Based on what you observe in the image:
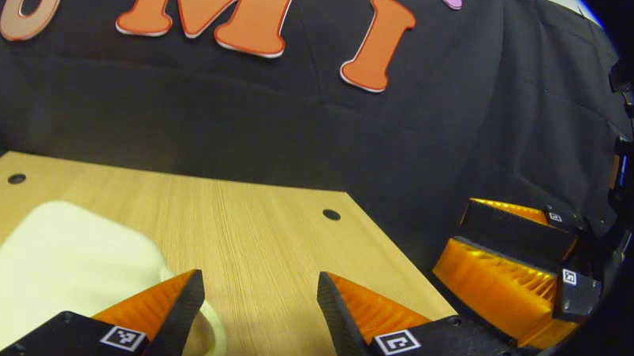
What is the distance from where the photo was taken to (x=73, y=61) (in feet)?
0.970

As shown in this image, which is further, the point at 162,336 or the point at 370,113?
the point at 370,113

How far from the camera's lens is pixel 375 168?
0.823 m

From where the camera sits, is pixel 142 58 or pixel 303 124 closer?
pixel 142 58

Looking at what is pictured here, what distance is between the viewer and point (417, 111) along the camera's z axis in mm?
733

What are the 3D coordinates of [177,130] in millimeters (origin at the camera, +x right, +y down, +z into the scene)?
(-327, -130, 524)

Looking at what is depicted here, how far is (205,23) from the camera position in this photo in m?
0.383

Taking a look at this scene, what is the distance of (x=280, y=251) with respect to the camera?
0.517 m

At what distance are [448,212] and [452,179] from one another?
158mm

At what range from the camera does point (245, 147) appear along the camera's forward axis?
0.624 metres

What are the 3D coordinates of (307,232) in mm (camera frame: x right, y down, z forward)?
(-21, 154, 612)

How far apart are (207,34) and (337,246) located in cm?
62.4

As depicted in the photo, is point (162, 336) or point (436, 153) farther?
point (436, 153)

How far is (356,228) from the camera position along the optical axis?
27.79 inches

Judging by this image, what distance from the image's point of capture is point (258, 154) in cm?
65.3

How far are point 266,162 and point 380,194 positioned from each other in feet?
1.454

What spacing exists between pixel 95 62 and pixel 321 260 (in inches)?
28.21
